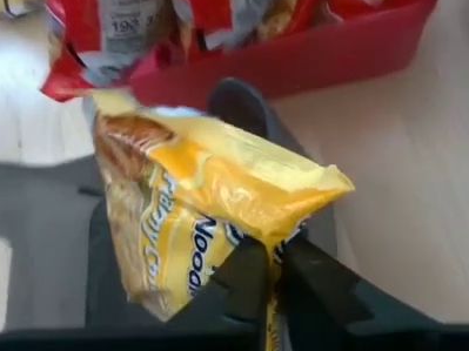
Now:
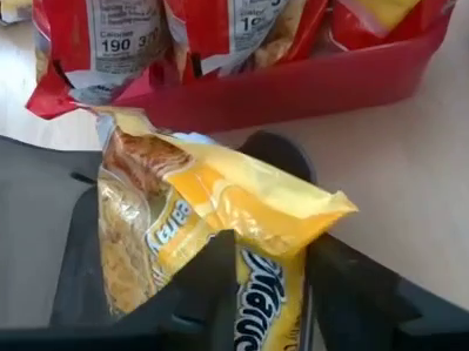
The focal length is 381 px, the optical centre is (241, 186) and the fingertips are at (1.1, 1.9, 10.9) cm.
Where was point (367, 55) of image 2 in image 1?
[362, 24]
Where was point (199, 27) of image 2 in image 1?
[203, 2]
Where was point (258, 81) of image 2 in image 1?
[259, 55]
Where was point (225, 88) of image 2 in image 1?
[228, 64]
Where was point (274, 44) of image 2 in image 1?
[274, 18]
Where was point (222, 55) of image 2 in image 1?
[225, 31]
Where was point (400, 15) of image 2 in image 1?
out of view
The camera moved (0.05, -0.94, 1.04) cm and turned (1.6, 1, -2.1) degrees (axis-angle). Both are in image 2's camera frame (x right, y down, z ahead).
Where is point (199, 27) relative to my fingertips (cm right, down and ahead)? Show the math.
Match in image 1: (203, 2)
Lens distortion: small
Without the rotation = (203, 2) rotated by (-1.6, -1, 2.1) degrees = (203, 13)
Parallax in y = 13 − 27 = -14 px
Pixels from centre = 13 − 186 = -173 px
Depth = (focal length × move down − pixels from centre × move ahead) ÷ parallax = (381 × (-0.94) − (-173) × 1.04) ÷ (-14) = (-358.14 − (-179.92)) ÷ (-14) = -178.22 ÷ (-14) = 12.7 cm
Right of the camera = (x − centre x) × depth ÷ focal length = (199 − 241) × 12.7 ÷ 381 = -1.4 cm
Down from the camera = (y − centre y) × depth ÷ focal length = (27 − 186) × 12.7 ÷ 381 = -5.3 cm
From the fingertips = (right, down, depth) − fingertips = (-1.4, -5.3, 12.7) − (1.1, 1.9, 10.9) = (-2.5, -7.2, 1.8) cm
If I closed now, would that point be between the fingertips? no
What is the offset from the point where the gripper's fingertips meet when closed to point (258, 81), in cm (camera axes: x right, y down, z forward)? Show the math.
Match in image 1: (259, 55)
Lens distortion: small
Without the rotation = (259, 55) rotated by (-1.6, -1, 2.1) degrees = (257, 67)
Parallax in y = 67 − 81 = -14 px
Pixels from centre = 67 − 186 = -119 px
Depth = (focal length × move down − pixels from centre × move ahead) ÷ parallax = (381 × (-0.94) − (-119) × 1.04) ÷ (-14) = (-358.14 − (-123.76)) ÷ (-14) = -234.38 ÷ (-14) = 16.7 cm
Right of the camera = (x − centre x) × depth ÷ focal length = (258 − 241) × 16.7 ÷ 381 = 0.7 cm
Down from the camera = (y − centre y) × depth ÷ focal length = (81 − 186) × 16.7 ÷ 381 = -4.6 cm
From the fingertips = (right, down, depth) − fingertips = (0.7, -4.6, 16.7) − (1.1, 1.9, 10.9) = (-0.4, -6.5, 5.8) cm
If I closed now, would that point be between the fingertips? no
